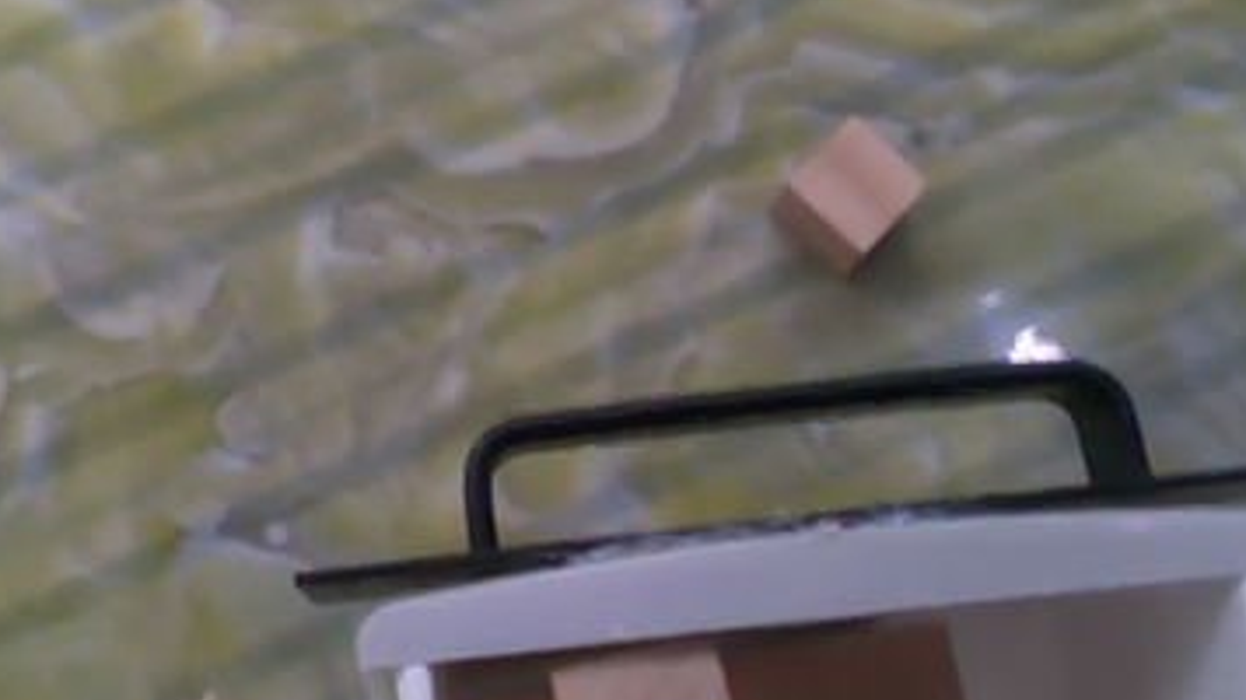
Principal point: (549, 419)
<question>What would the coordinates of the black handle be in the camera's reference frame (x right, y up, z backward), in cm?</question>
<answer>(11.3, 0.8, -34.3)</answer>
